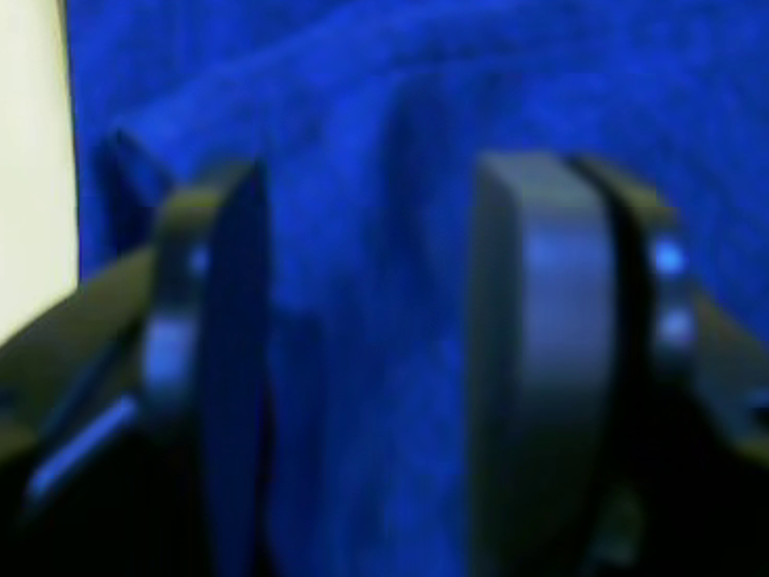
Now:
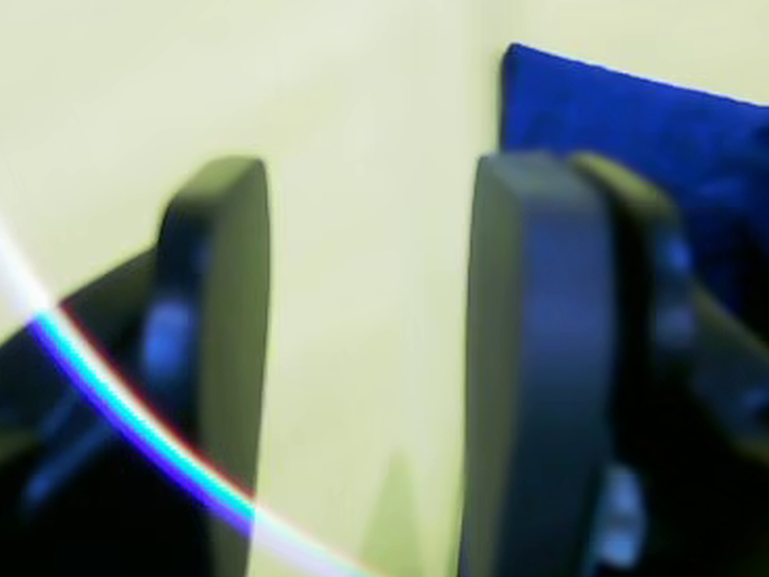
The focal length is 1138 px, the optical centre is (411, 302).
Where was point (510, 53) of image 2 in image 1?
out of view
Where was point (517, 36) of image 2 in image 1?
out of view
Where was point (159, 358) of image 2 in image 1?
on the gripper
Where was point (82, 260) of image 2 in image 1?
out of view
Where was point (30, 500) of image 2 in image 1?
on the gripper
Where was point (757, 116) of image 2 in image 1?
out of view
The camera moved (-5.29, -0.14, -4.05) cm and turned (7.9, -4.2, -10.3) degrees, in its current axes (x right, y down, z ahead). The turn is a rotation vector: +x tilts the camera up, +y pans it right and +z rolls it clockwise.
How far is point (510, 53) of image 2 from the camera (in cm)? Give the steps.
Match in image 1: out of view, so can't triangulate
Depth ≈ 23.3 cm
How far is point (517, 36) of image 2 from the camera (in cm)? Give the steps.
Match in image 1: out of view, so can't triangulate
Depth ≈ 23.8 cm
